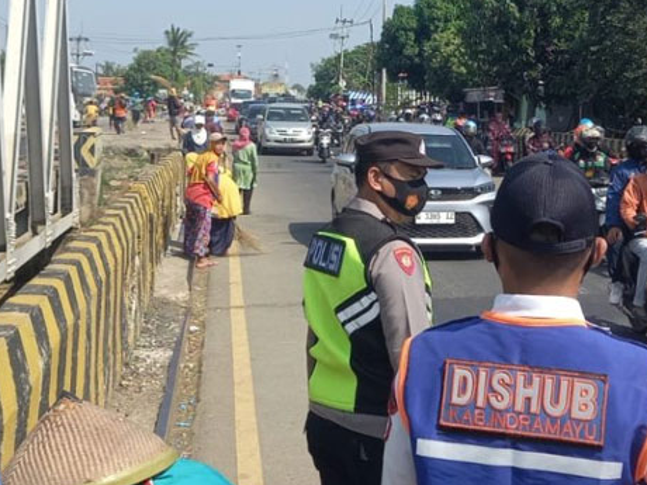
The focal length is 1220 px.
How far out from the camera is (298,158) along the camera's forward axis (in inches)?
1445

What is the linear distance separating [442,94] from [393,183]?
48764mm

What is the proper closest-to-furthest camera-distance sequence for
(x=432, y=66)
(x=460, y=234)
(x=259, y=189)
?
(x=460, y=234), (x=259, y=189), (x=432, y=66)

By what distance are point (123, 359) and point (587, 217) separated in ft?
21.1

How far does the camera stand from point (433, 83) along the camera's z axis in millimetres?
50597

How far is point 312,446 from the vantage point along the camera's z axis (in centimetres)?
350

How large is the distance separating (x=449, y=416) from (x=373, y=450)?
137cm

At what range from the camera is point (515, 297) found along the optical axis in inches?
81.3

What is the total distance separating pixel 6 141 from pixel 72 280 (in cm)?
116

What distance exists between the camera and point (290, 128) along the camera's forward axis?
37.2 metres

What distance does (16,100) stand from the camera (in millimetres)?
7034

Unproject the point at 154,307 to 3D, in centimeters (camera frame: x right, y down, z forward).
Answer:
(-154, 59, 1124)

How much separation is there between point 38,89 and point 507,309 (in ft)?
20.4

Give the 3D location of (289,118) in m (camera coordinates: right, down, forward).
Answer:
(-1.05, -3.84, 38.01)

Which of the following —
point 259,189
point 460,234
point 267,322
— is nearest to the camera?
point 267,322

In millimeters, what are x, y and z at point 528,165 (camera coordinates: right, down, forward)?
(379, -143, 2239)

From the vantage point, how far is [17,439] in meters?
4.24

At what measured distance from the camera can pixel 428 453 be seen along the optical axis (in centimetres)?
198

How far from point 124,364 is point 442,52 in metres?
41.1

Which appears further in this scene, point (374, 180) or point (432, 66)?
point (432, 66)

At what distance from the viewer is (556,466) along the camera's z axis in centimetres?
189

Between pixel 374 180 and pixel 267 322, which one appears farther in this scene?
pixel 267 322

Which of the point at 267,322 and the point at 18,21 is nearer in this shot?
the point at 18,21
